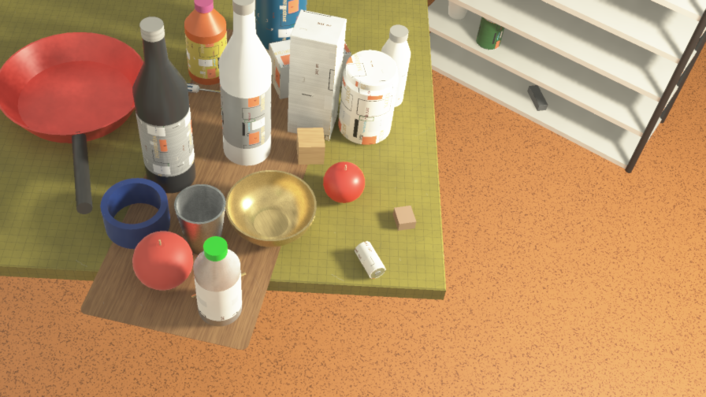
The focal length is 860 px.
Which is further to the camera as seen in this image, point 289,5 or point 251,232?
point 289,5

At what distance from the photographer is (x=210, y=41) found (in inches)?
55.24

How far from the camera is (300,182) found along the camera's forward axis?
1297mm

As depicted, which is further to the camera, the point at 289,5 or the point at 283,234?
the point at 289,5

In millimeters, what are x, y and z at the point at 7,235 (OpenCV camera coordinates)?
(-503, 54, 1251)

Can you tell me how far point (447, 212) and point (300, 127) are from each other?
3.415 ft

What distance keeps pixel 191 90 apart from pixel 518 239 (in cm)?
117.9

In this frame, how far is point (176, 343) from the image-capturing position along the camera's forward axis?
205.7 centimetres

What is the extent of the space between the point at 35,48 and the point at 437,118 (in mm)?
1399

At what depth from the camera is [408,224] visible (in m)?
1.31

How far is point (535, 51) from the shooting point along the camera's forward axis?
8.512 feet

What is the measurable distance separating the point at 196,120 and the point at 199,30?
5.77 inches

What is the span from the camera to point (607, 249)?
7.673 ft

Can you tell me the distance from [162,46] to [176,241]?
265 millimetres

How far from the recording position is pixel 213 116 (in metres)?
1.43

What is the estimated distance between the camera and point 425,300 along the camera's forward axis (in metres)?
2.19

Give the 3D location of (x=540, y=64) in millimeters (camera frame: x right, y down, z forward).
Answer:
(560, -398, 2558)

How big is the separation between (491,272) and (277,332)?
58.5 cm

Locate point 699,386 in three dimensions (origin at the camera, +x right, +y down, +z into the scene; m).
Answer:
(0.845, 0.459, 2.096)

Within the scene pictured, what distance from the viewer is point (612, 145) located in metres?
2.57
